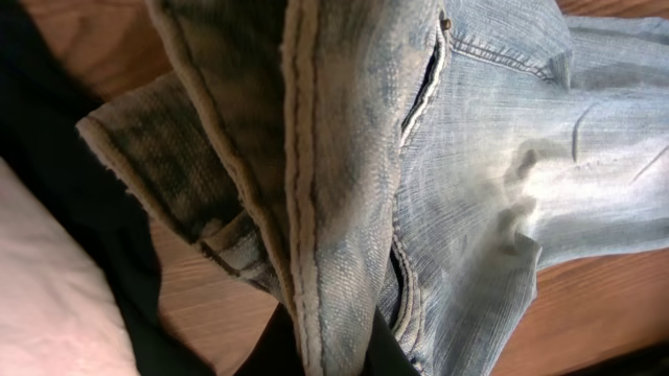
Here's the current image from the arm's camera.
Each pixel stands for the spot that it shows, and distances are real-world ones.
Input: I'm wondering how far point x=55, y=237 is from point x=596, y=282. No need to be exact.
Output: 51cm
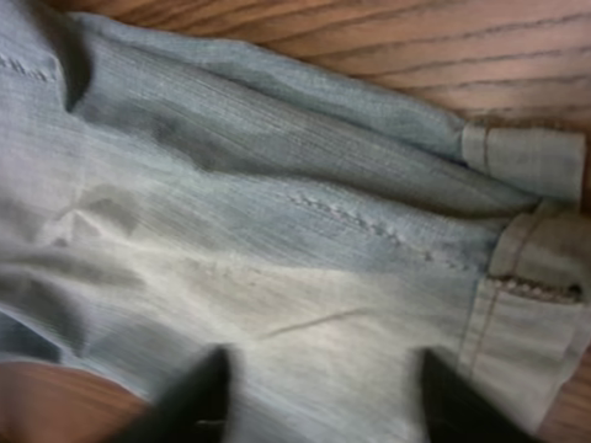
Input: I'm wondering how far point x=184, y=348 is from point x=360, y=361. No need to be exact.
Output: 12cm
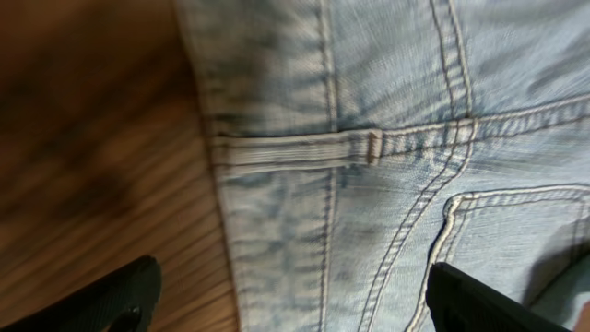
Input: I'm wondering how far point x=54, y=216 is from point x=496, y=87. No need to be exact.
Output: 18cm
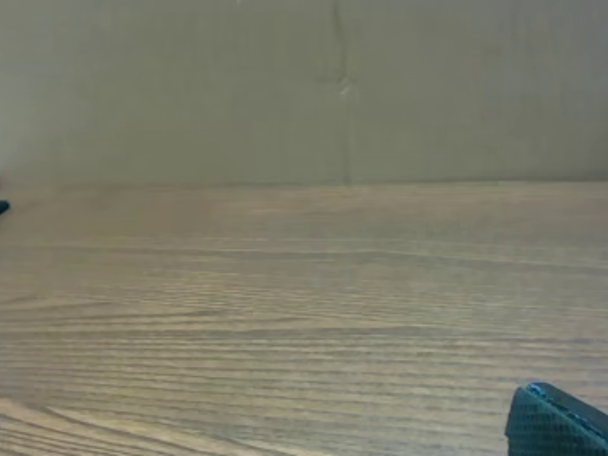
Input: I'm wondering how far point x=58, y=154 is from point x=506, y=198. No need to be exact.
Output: 56cm
